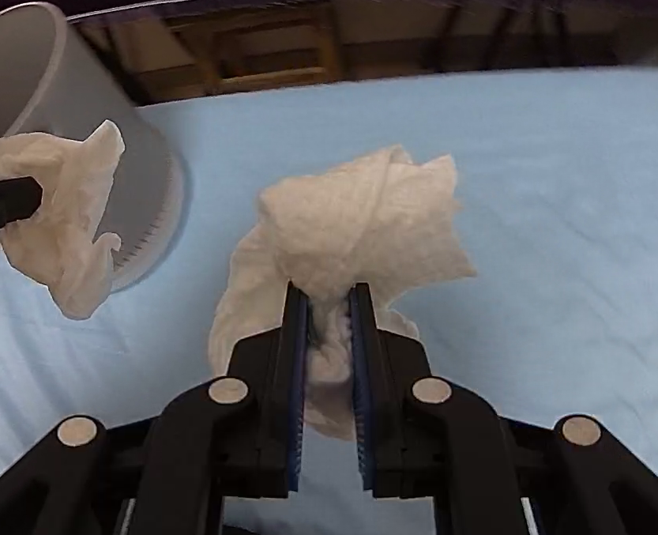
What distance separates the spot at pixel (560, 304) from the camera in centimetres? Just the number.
49.6

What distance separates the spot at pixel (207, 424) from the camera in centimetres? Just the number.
7.2

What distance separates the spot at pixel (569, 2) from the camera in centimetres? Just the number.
61.6

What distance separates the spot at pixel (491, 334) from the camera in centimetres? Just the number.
50.0

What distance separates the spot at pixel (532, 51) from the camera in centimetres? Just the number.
107.5

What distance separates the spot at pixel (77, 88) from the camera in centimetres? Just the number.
34.3

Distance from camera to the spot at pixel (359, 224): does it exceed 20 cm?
No.

